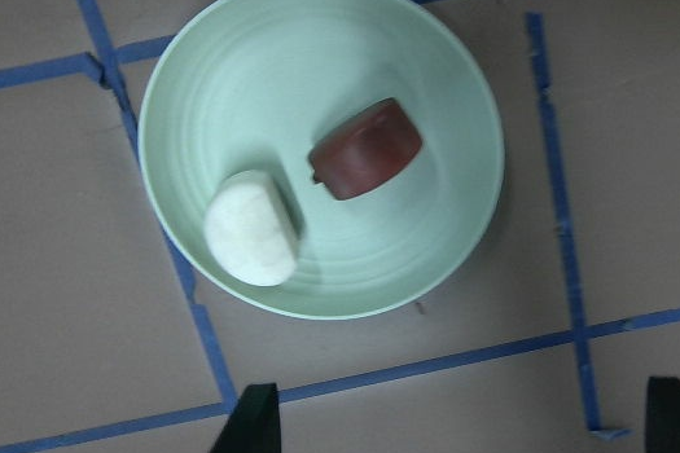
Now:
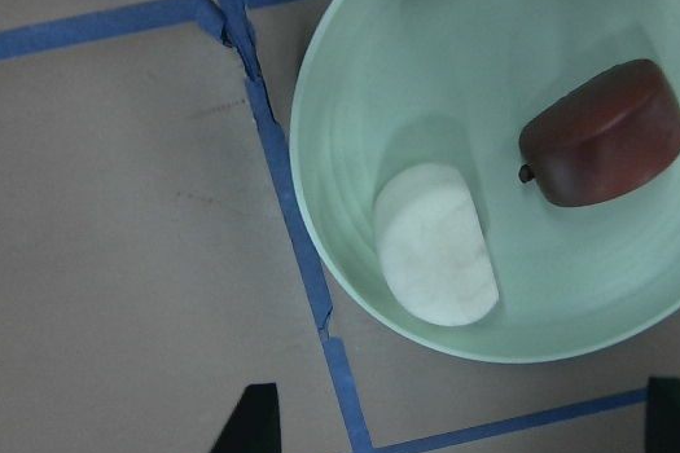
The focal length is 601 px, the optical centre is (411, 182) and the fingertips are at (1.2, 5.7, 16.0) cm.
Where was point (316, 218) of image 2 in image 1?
[165, 208]
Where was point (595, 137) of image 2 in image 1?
[344, 147]
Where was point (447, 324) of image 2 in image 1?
[258, 284]
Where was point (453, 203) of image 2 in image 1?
[251, 194]
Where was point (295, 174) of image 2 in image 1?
[145, 175]
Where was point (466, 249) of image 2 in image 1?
[264, 227]
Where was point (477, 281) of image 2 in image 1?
[276, 251]
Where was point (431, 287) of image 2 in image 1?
[241, 254]
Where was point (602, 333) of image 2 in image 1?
[389, 298]
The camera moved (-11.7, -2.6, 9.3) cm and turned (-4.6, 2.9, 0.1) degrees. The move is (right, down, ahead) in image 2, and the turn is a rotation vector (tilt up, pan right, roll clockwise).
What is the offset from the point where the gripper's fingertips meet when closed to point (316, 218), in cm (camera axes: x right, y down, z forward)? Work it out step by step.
Same point in image 1: (165, 208)
Lens distortion: small
Corrected for the turn = (165, 208) rotated by (4.6, -2.9, -0.1) degrees = (129, 160)
Disparity in x = 129 - 316 = -187 px
Pixels from centre = 129 - 411 = -282 px
Depth = (focal length * move right - pixels from centre * move ahead) / disparity = (601 * (-11.7) - (-282) * 9.3) / (-187) = (-7031.7 - (-2622.6)) / (-187) = -4409.1 / (-187) = 23.6 cm
Right of the camera = (x - centre x) * depth / focal length = (316 - 411) * 23.6 / 601 = -3.7 cm
Down from the camera = (y - centre y) * depth / focal length = (218 - 182) * 23.6 / 601 = 1.4 cm
From the fingertips = (right, down, depth) - fingertips = (-3.7, 1.4, 23.6) - (1.2, 5.7, 16.0) = (-4.9, -4.3, 7.6) cm
Is that point where the fingertips would close? no
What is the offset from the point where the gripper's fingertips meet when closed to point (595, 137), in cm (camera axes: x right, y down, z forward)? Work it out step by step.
Same point in image 1: (344, 147)
Lens distortion: small
Corrected for the turn = (344, 147) rotated by (4.6, -2.9, -0.1) degrees = (312, 98)
Disparity in x = 312 - 595 = -283 px
Pixels from centre = 312 - 411 = -99 px
Depth = (focal length * move right - pixels from centre * move ahead) / disparity = (601 * (-11.7) - (-99) * 9.3) / (-283) = (-7031.7 - (-920.7)) / (-283) = -6111 / (-283) = 21.6 cm
Right of the camera = (x - centre x) * depth / focal length = (595 - 411) * 21.6 / 601 = 6.6 cm
Down from the camera = (y - centre y) * depth / focal length = (137 - 182) * 21.6 / 601 = -1.6 cm
From the fingertips = (right, down, depth) - fingertips = (6.6, -1.6, 21.6) - (1.2, 5.7, 16.0) = (5.4, -7.3, 5.6) cm
Is that point where the fingertips would close? no
